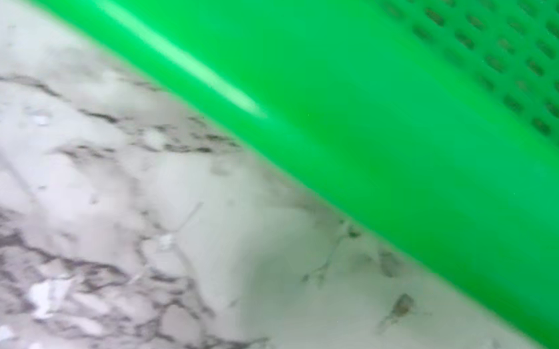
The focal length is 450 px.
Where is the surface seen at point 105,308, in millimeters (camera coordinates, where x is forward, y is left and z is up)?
(131, 44, -32)

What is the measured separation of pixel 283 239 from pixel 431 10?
7.6 cm

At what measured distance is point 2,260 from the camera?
0.130m

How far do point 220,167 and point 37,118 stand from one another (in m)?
0.048

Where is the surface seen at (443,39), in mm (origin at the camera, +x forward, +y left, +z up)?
(123, -49, 37)

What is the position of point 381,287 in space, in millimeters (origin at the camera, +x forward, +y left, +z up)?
(133, -32, -31)

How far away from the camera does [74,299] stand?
0.428 feet

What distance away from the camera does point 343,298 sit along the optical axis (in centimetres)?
13.3

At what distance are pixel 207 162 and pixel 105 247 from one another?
3.3 centimetres

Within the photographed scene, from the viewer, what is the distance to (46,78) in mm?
129

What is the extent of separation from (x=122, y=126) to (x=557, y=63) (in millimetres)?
130

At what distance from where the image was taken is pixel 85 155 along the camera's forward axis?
0.130 m

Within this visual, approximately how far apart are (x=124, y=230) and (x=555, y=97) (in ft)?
0.429

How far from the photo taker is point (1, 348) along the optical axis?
13.0cm

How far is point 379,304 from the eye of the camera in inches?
5.26

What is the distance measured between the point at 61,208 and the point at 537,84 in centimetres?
13.9

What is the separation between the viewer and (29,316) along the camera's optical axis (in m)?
0.130

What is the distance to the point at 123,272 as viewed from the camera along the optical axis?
0.429ft
